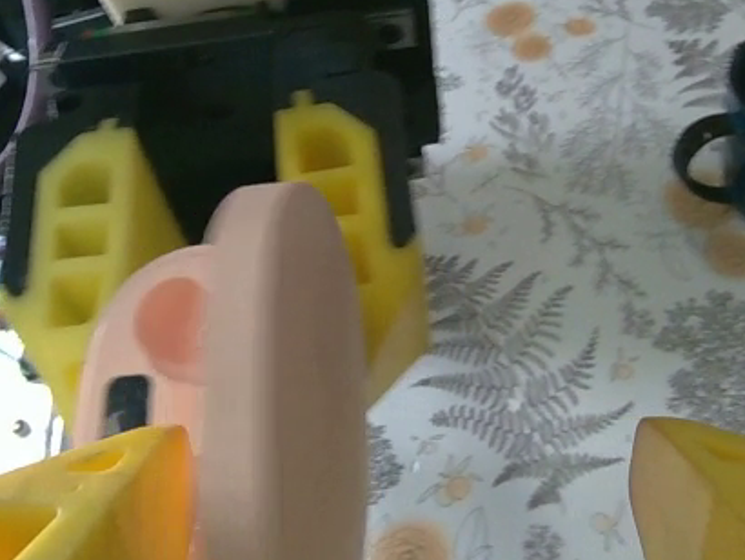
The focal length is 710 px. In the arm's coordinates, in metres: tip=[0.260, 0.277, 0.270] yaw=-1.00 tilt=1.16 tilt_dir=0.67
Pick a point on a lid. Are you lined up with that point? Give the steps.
Lid: pixel (282, 388)
Spot straight below the gripper: below the picture
Gap right in the picture: about -0.010 m
Gap up in the picture: about 0.001 m
Picture right, in the arm's axes = (cos(yaw), sin(yaw)) = (cos(-1.00), sin(-1.00)) = (0.540, -0.841)
Picture up, in the arm's axes = (-sin(yaw), cos(yaw)) = (0.841, 0.540)
Move = gap right * picture right + gap up * picture up = -0.010 * (0.540, -0.841) + 0.001 * (0.841, 0.540) = (-0.005, 0.009) m
Goal = tip + move = (0.260, 0.277) + (-0.005, 0.009) = (0.255, 0.286) m
Distance to move = sqrt((-0.005)^2 + 0.009^2) = 0.010 m
Lined up (within 0.02 m)? 0.010 < 0.02, so yes
